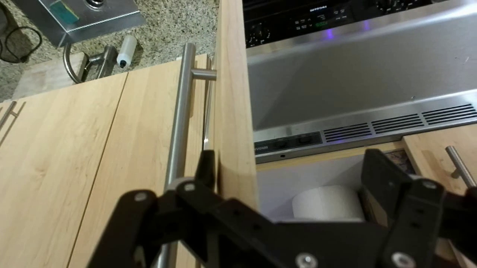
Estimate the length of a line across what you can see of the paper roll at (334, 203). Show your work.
Actual size ≈ 14.9 cm
Endpoints: (292, 203), (360, 203)
Size in the image = 360 - 292 = 68 px
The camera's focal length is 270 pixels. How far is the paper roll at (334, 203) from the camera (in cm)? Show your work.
Depth = focal length * actual size / size in the image = 270 * 14.9 / 68 = 59.2 cm
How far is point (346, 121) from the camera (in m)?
0.529
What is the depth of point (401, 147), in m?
0.494
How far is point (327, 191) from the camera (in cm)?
60.5
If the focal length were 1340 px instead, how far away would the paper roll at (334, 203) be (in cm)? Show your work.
Depth = focal length * actual size / size in the image = 1340 * 14.9 / 68 = 293.6 cm
